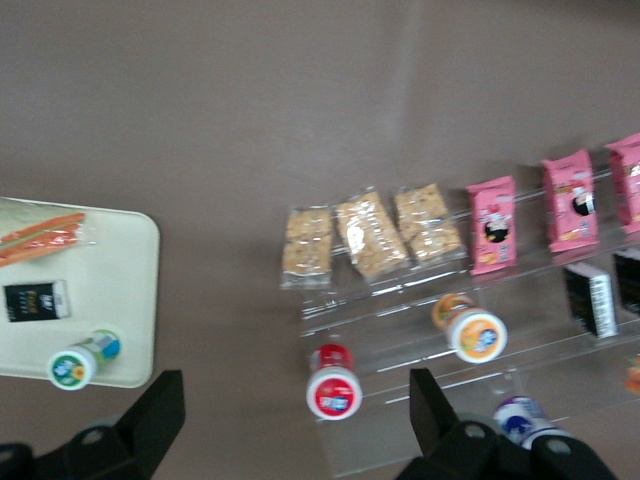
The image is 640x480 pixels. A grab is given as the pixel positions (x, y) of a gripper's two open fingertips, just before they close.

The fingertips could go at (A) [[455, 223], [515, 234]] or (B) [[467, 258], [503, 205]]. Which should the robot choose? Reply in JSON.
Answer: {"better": "A", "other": "too_narrow"}

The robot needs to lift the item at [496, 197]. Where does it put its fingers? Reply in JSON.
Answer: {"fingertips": [[455, 236], [515, 224]]}

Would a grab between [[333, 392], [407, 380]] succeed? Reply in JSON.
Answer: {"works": false, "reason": "finger_hits_object"}

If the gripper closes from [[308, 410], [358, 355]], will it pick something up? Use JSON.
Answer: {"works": true}

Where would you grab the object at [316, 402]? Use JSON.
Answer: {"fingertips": [[299, 384], [367, 381]]}

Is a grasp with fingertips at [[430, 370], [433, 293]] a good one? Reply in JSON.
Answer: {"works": false, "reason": "slips"}

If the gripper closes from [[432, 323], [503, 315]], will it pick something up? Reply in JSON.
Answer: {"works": true}

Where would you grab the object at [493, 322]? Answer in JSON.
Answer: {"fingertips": [[444, 351], [493, 303]]}

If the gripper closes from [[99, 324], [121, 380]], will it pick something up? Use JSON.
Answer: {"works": false, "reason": "slips"}

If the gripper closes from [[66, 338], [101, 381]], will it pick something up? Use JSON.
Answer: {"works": true}

